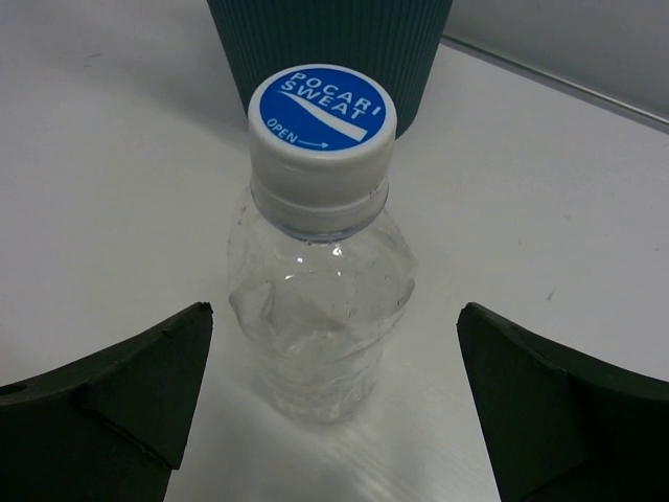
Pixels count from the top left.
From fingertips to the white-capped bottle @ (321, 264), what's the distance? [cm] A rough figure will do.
It measures 5 cm.
